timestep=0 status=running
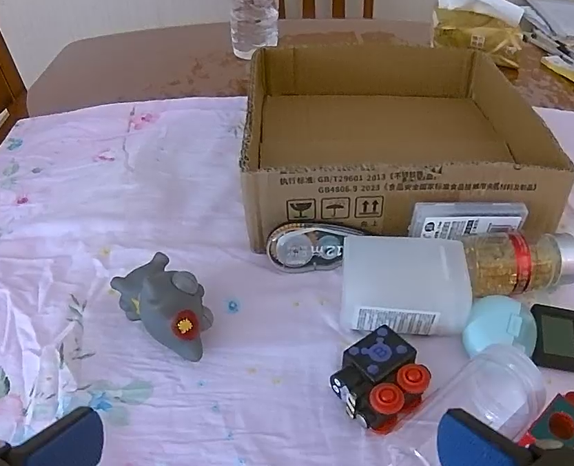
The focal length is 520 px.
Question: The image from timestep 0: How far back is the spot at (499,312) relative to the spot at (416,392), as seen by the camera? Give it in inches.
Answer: About 1.8 in.

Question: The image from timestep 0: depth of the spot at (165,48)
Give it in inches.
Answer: About 28.2 in.

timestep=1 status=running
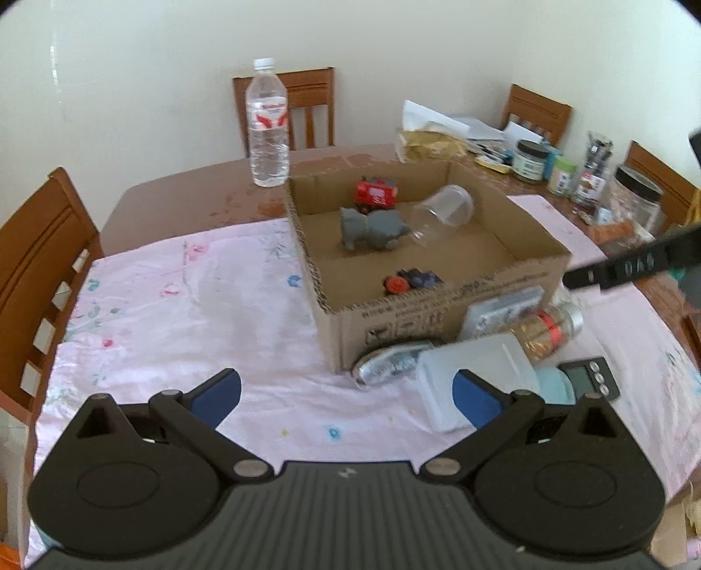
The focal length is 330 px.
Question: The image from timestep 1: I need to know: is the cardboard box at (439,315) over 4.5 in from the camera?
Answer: Yes.

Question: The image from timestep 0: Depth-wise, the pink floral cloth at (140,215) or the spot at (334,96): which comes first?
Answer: The pink floral cloth at (140,215).

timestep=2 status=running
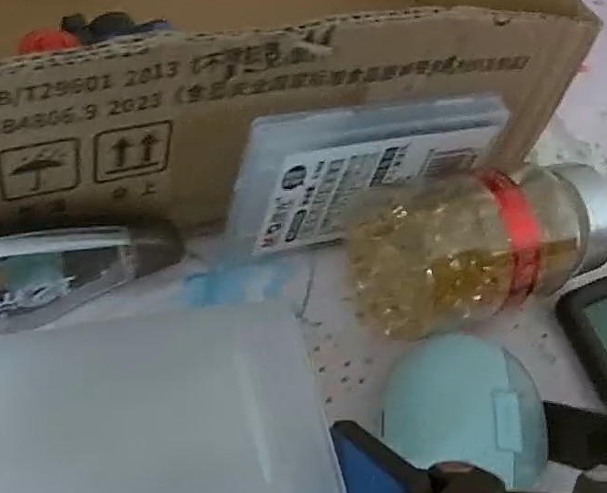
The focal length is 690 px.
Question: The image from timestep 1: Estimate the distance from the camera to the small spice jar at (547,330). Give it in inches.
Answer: About 9.6 in.

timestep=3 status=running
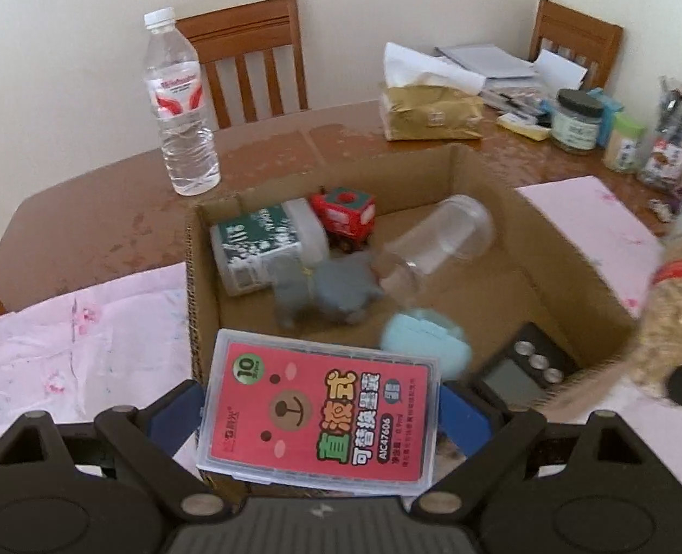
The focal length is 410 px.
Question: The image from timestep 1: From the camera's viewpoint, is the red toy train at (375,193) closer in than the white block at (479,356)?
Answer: No.

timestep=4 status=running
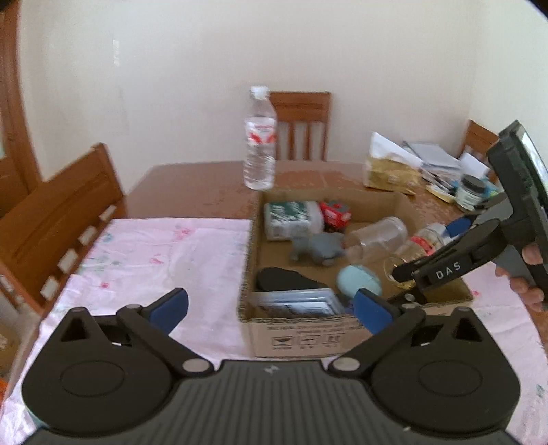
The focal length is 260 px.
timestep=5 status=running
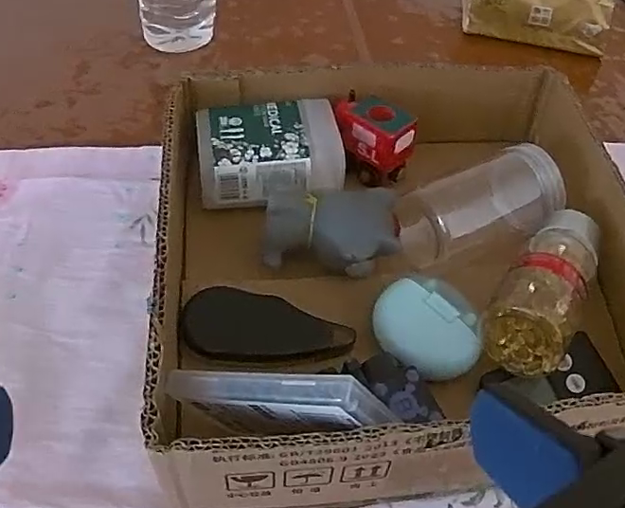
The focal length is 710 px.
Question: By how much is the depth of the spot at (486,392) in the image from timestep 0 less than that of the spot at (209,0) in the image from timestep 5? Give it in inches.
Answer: 10.8 in.

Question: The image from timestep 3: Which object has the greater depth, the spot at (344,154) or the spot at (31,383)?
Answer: The spot at (344,154).

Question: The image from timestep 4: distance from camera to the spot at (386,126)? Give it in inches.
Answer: About 47.7 in.

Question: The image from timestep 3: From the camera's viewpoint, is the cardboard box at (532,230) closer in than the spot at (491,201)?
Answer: Yes.

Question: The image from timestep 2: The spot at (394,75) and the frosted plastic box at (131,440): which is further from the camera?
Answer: The spot at (394,75).

